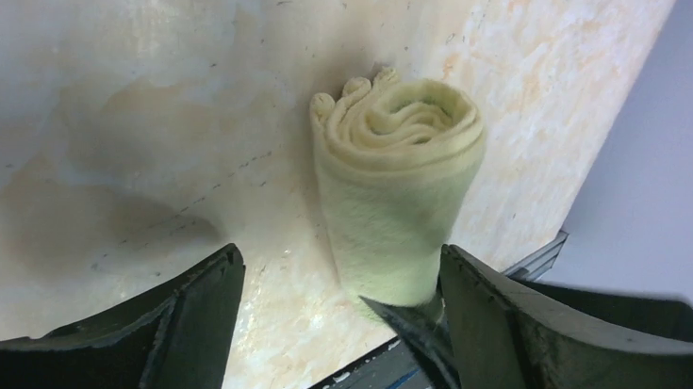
the pale yellow towel at (399, 133) L/R of the jaws: right
end effector approach distance the pale yellow towel at (399, 133): 3.0 cm
